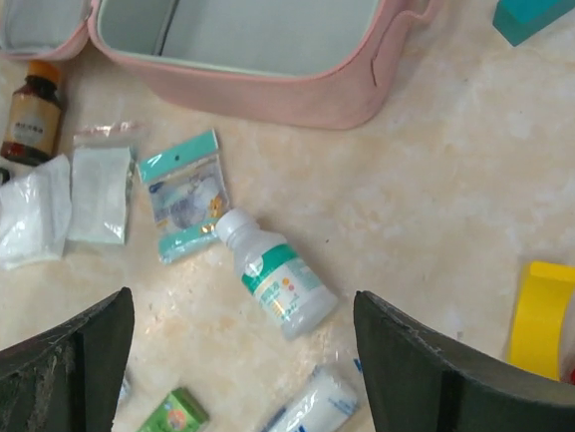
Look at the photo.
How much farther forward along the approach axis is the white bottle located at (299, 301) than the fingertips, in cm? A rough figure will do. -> 7 centimetres
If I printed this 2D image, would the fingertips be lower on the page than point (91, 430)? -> no
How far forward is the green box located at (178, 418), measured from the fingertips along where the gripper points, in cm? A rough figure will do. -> 3 centimetres
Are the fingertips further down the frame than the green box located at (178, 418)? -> no
